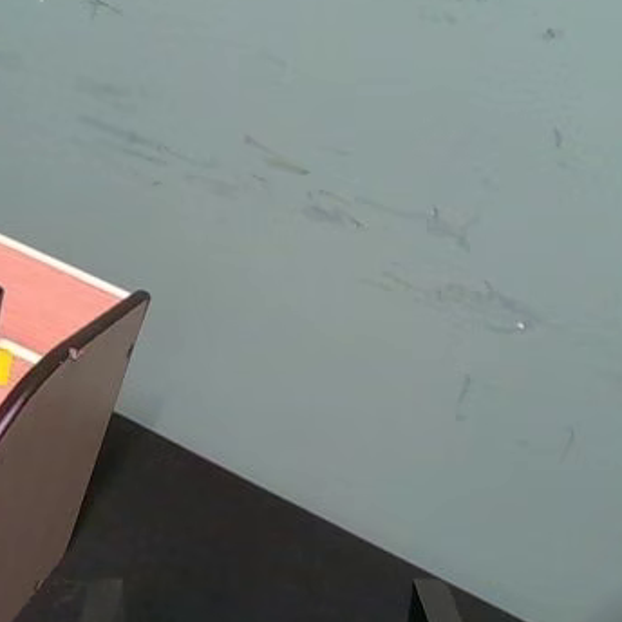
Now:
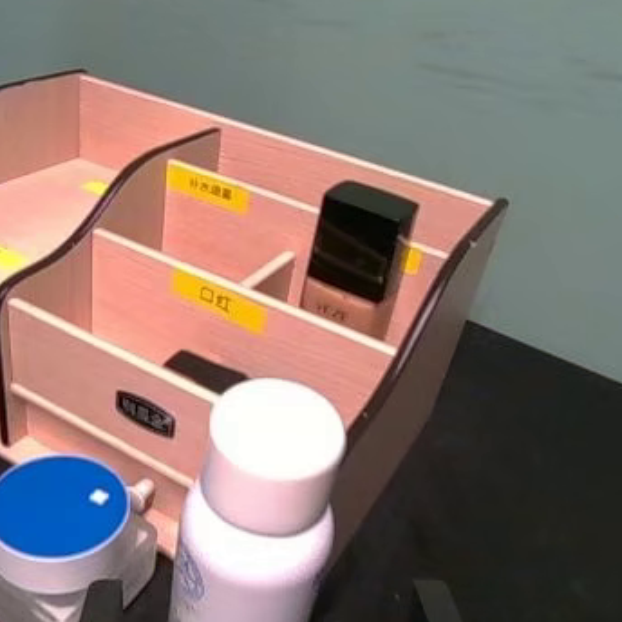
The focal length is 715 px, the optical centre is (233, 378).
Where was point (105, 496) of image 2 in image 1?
out of view
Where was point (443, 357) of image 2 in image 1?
[63, 491]
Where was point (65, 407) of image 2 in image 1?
out of view
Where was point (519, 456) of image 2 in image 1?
[168, 611]
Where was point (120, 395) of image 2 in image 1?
out of view
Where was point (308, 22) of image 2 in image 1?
out of view
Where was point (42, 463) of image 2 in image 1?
out of view
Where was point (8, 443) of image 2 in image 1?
out of view
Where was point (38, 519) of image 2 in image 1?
out of view
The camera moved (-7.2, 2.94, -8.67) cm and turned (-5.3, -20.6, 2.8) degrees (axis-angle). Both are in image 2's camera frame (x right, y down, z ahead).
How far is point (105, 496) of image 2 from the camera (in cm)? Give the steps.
Same point in image 1: out of view, so can't triangulate
Depth by eye ≈ 27.1 cm
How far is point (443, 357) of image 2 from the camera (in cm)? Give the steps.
Same point in image 1: (63, 491)
Lens distortion: small
Without the rotation = (63, 491) rotated by (5.3, 20.6, -2.8) degrees = (328, 424)
Disparity in x = 328 − 443 = -115 px
Pixels from centre = 328 − 233 = 95 px
Depth = (focal length × move right − pixels from centre × move ahead) ÷ disparity = (715 × (-7.2) − 95 × (-8.67)) ÷ (-115) = (-5148 − (-823.65)) ÷ (-115) = -4324.35 ÷ (-115) = 37.6 cm
